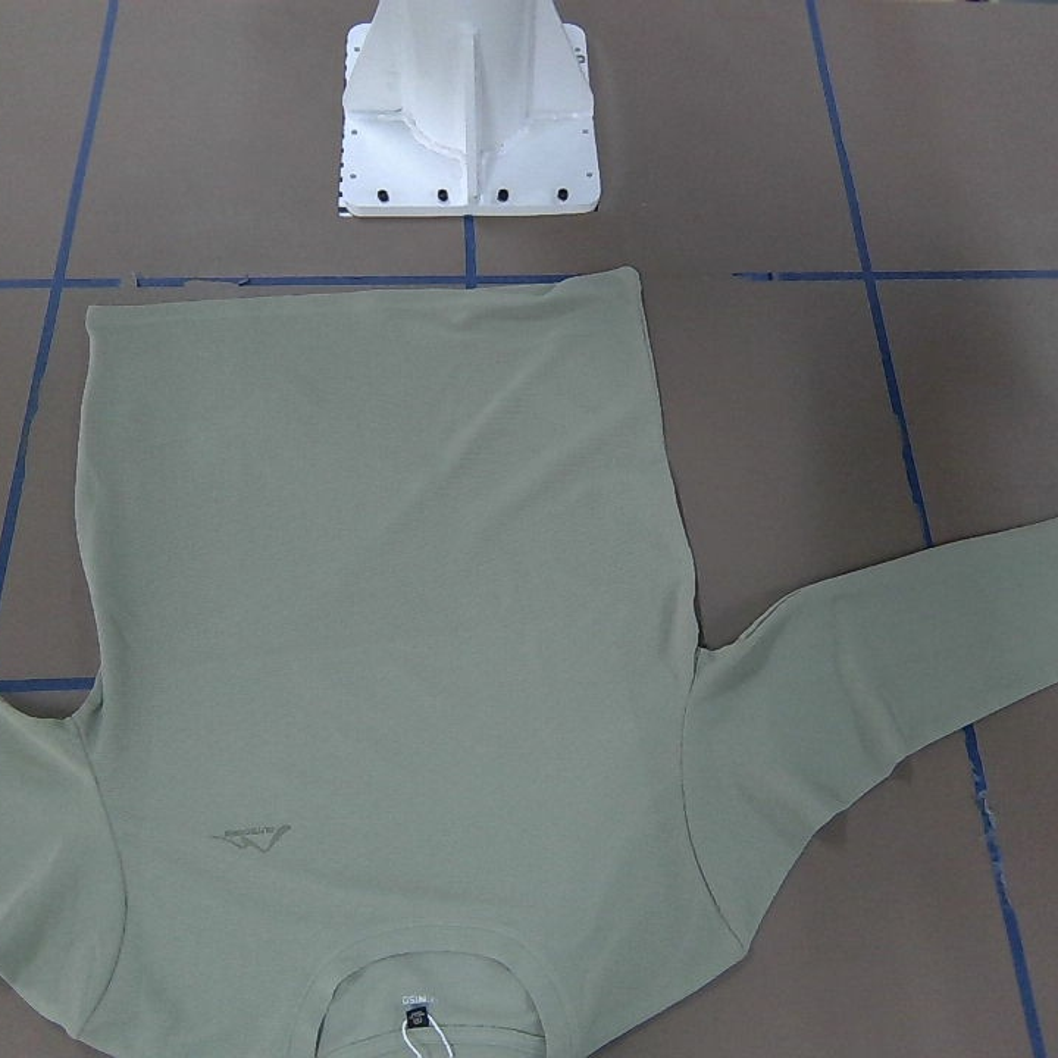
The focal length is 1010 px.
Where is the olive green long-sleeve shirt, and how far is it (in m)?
(406, 701), 0.816 m
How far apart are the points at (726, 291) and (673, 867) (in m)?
0.56
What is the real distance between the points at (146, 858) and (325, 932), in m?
0.14
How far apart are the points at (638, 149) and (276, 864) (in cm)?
79.0
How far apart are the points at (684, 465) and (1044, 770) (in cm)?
38.9
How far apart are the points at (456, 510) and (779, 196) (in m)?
0.50
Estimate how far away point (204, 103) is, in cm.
108.0
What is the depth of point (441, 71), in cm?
96.0
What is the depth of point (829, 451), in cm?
93.5
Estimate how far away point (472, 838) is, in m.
0.78
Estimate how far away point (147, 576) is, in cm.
85.1
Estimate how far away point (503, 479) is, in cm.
90.5
